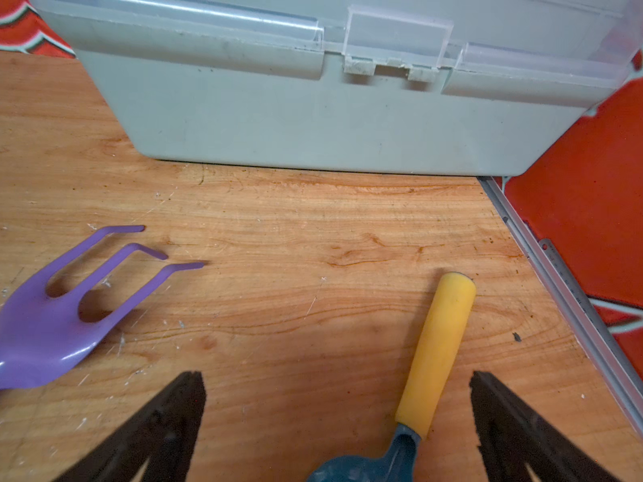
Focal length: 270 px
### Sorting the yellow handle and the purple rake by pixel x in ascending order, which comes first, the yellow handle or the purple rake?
The purple rake

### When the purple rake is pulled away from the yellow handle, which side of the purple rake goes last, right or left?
Right

